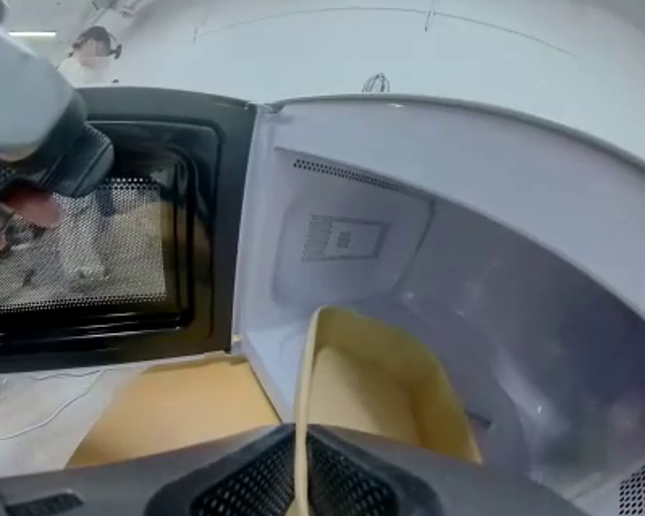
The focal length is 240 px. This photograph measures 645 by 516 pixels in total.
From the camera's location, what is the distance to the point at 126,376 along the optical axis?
18.5 centimetres

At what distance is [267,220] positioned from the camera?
0.620 feet

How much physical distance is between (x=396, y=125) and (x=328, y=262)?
21.0cm

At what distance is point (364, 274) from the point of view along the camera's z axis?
1.089 feet

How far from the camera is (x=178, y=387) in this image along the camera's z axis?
0.20 metres

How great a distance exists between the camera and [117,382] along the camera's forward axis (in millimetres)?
175

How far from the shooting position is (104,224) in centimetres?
14.9

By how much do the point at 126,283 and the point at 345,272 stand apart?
0.789ft

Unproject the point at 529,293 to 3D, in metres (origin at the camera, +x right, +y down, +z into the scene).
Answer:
(0.254, 0.034, 0.250)

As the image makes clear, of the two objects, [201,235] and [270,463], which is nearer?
[270,463]

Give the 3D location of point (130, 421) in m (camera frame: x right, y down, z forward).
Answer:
(-0.172, 0.139, 0.149)

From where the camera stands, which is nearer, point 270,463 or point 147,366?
point 270,463

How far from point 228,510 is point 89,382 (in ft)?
0.77

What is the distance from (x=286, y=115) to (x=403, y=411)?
0.22 metres

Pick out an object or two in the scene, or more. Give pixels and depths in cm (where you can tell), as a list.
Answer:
- open microwave (550, 314)
- yellow container (380, 374): 18.1 cm

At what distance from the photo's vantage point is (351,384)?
16.2 cm

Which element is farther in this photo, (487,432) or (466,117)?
(487,432)

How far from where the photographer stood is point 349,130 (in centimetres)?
11.0
